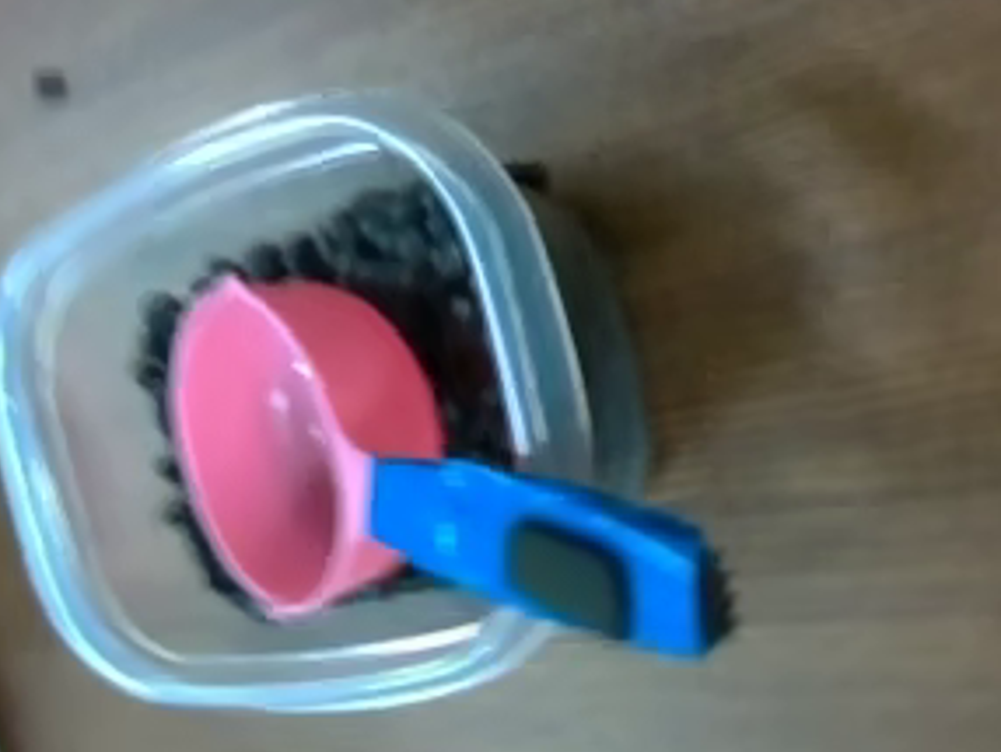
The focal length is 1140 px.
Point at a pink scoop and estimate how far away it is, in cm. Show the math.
Pixel: (341, 372)
Endpoints: (267, 283), (350, 590)
Size in the image = √((350 − 267)² + (590 − 283)²) = 318 px
Physical size ≈ 6.9 cm
Distance = focal length × physical size / size in the image = 1140 × 6.9 / 318 = 24.7 cm
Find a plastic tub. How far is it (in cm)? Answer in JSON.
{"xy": [257, 176], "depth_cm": 23.3}
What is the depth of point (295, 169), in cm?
22.9
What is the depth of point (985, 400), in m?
0.231
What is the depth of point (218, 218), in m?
0.256
